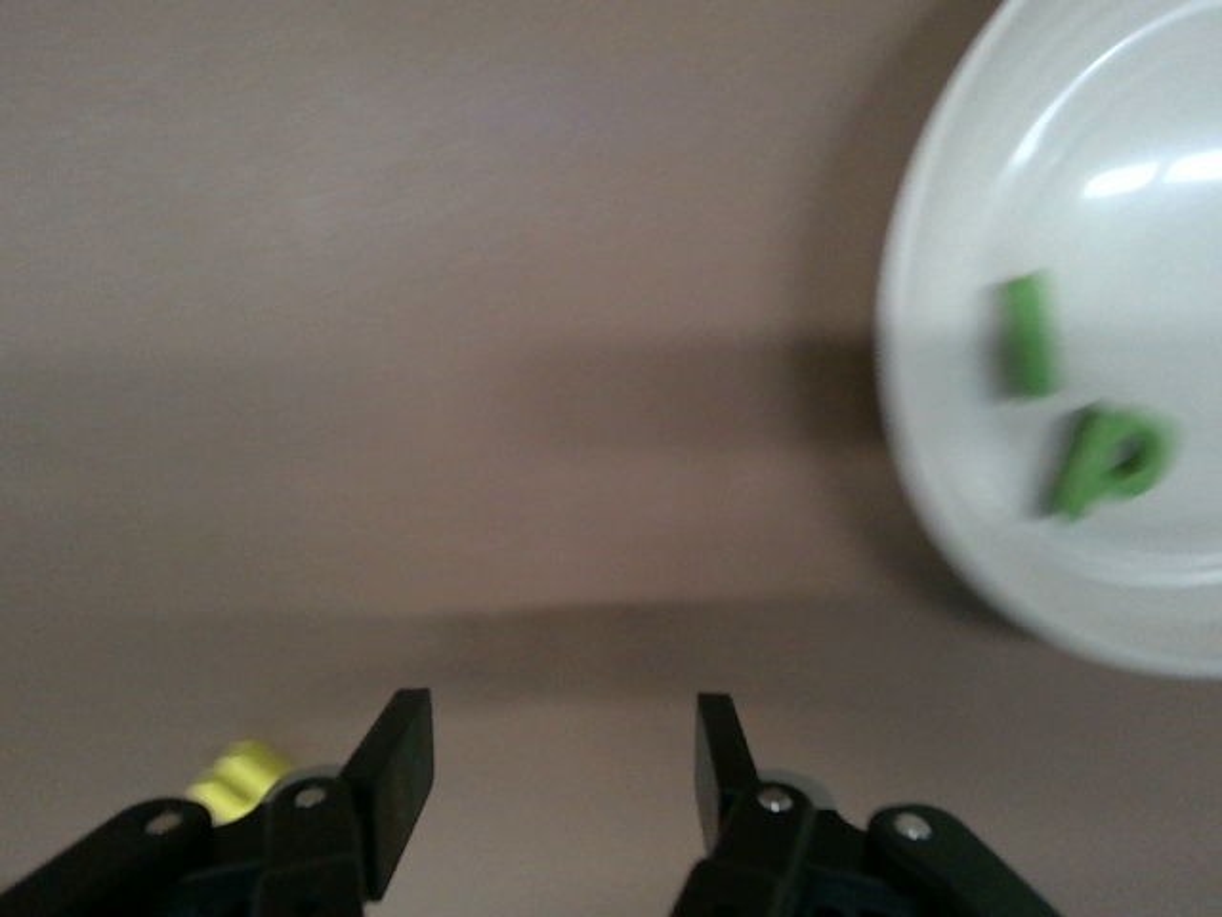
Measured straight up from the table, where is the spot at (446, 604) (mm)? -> 0
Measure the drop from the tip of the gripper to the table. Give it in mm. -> 59
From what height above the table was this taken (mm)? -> 202
